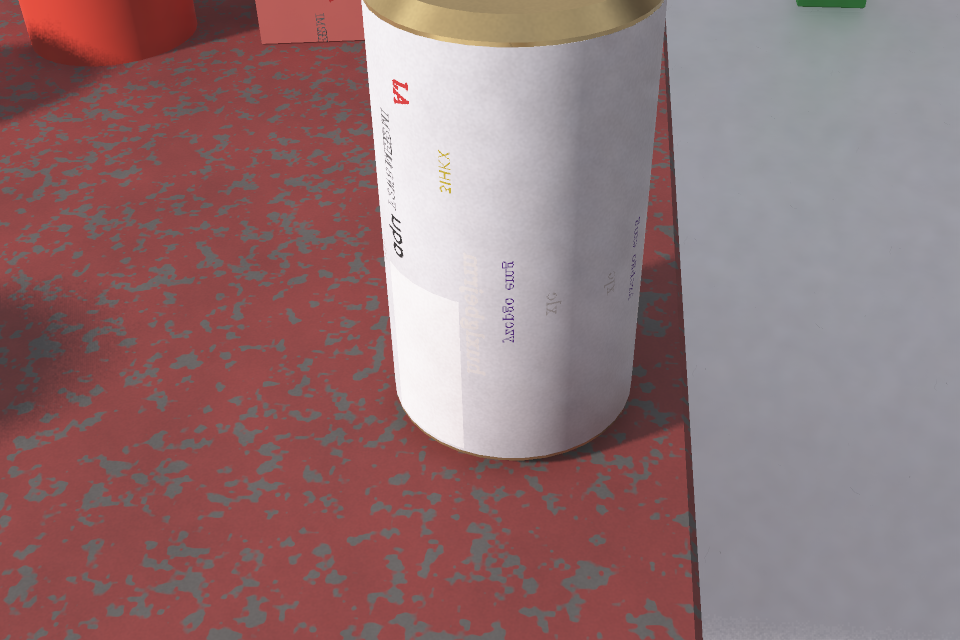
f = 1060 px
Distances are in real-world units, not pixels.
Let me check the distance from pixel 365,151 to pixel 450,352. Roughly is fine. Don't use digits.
seventeen centimetres
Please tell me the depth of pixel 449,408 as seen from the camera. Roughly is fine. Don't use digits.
twenty-seven centimetres
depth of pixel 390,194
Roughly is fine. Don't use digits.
twenty-four centimetres
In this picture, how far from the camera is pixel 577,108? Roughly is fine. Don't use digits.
twenty-one centimetres
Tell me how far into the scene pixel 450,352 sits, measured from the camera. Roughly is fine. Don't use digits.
twenty-six centimetres
